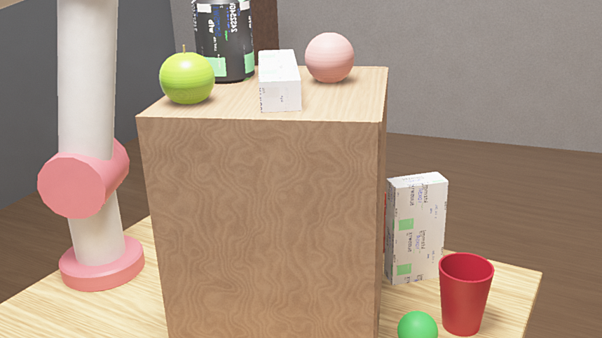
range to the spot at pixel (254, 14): 263.8cm.
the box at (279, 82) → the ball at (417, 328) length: 38.6cm.
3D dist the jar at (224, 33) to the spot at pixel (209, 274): 31.6cm.
